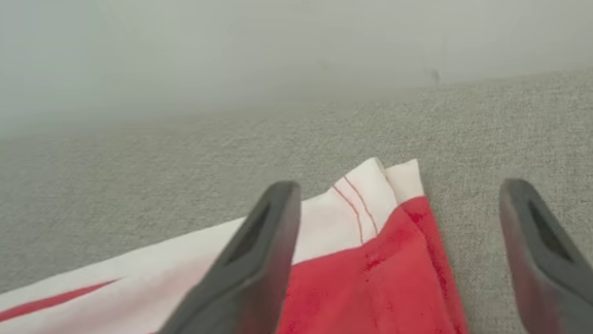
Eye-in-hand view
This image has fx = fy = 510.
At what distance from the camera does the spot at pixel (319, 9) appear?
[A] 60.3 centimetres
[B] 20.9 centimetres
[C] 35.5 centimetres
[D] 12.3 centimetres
[C]
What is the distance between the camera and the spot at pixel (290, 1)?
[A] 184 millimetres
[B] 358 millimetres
[B]
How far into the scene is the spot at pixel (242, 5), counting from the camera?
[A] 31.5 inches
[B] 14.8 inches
[B]
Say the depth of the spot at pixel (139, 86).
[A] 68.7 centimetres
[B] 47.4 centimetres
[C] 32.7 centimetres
[B]
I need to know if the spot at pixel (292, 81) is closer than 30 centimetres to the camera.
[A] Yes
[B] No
[B]
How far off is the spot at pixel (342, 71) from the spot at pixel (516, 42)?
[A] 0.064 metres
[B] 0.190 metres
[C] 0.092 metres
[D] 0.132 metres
[D]
